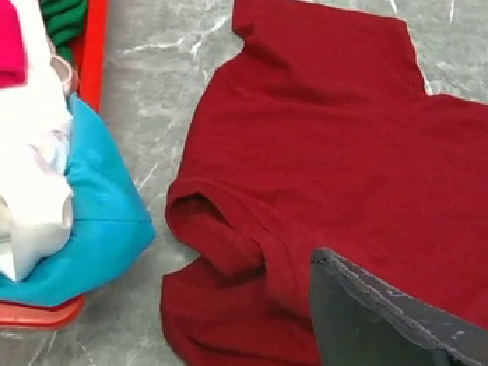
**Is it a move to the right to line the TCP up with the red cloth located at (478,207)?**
yes

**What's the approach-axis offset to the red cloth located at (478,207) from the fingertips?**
216 millimetres

